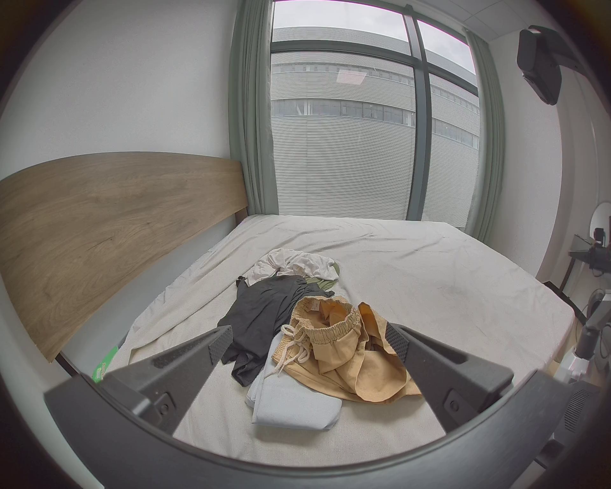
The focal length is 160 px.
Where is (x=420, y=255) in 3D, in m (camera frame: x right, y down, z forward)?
(0.594, 0.053, 0.744)

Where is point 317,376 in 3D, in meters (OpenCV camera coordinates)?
(0.024, 0.244, 0.255)

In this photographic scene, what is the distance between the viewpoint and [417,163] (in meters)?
1.29

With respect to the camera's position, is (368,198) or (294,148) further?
(368,198)

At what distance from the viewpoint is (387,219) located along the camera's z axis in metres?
1.52

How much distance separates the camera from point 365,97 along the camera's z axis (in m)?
1.11

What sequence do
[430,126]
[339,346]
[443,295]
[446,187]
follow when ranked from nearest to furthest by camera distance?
[339,346]
[443,295]
[430,126]
[446,187]

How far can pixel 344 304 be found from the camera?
1.016 ft

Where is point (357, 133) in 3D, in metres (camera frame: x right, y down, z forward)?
(0.460, -0.980, 1.250)

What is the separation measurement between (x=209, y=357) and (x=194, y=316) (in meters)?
0.45

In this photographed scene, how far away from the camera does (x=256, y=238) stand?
920mm

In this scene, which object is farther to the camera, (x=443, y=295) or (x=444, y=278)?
(x=444, y=278)

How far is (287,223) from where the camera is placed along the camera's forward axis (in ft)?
3.87

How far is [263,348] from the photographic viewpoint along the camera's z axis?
302 mm

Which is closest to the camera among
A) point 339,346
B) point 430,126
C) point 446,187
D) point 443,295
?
point 339,346

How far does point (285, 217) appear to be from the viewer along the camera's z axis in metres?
1.34

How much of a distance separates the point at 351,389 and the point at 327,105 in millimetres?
1746

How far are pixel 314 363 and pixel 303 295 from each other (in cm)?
20.2

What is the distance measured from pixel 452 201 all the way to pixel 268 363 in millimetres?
2031

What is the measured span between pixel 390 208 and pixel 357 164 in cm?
53.3

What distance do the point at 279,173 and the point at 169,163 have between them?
3.255ft

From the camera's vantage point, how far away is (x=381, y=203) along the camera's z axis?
4.834ft

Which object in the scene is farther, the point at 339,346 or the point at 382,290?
the point at 382,290
